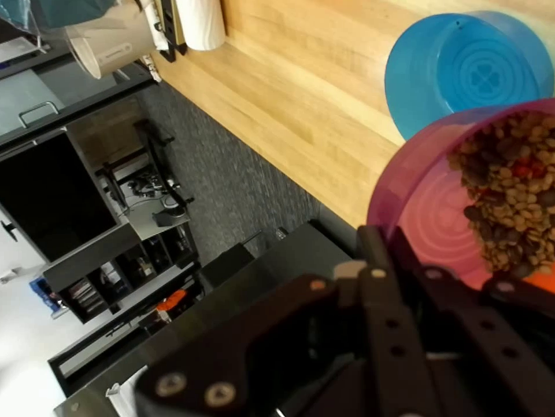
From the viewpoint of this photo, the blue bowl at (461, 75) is 32 cm away.
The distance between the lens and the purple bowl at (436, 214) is 20 cm.
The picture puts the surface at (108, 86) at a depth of 363 cm.
